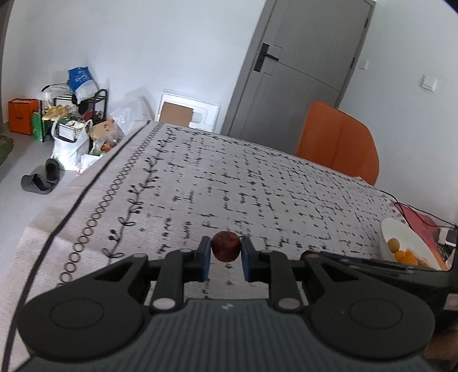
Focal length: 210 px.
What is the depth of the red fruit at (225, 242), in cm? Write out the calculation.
True size ≈ 2.0 cm
Edges: (225, 231), (225, 262)
Size in the image = 262 - 231 = 31 px
Distance = focal length * true size / size in the image = 210 * 2.0 / 31 = 13.5 cm
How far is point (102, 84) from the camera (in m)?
1.371
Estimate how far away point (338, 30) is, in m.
1.173
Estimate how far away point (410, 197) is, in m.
0.808
